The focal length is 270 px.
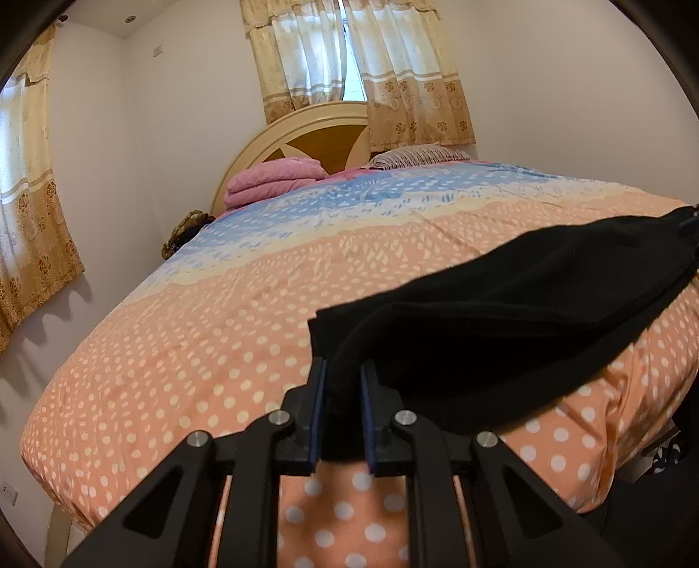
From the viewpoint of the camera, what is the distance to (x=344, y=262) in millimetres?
340

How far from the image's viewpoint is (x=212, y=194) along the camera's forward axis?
66.49 inches

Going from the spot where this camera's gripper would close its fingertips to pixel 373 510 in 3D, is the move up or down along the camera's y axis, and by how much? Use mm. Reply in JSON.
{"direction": "down", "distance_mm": 62}

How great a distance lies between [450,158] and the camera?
142.4cm

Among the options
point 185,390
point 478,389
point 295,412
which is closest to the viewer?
point 295,412

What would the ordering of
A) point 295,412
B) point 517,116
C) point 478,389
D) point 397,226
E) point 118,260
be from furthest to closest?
point 517,116 → point 118,260 → point 397,226 → point 478,389 → point 295,412

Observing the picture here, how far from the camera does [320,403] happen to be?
0.090m

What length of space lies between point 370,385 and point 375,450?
33 millimetres

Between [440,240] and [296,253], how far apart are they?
21.6 centimetres

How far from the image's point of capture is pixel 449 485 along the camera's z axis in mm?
50

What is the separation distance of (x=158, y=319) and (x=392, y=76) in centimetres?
196.3

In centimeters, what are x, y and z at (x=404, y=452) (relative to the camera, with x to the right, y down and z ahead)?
(1.8, 4.5, 6.7)

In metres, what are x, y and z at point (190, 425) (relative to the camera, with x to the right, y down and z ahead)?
(-0.107, 0.089, 0.151)

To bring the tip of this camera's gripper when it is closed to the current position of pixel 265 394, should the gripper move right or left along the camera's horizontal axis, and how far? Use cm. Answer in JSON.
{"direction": "left", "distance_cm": 5.2}

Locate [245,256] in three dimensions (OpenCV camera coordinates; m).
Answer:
(-0.177, -0.078, 0.468)

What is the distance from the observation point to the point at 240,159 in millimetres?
1582

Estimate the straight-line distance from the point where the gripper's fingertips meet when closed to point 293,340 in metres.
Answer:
0.091

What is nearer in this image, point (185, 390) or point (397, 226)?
point (185, 390)

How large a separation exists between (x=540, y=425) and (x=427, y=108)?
6.718 feet

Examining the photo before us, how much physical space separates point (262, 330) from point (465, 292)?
0.570ft

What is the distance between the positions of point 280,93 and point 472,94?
1.462 meters

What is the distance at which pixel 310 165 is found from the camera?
1367 mm

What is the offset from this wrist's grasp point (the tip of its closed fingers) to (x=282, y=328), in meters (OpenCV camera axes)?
(-0.052, -0.008, 0.101)

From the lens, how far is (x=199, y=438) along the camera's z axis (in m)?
0.064

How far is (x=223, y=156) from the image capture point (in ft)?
5.188

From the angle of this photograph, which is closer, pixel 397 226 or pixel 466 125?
pixel 397 226

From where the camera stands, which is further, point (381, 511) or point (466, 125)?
point (466, 125)
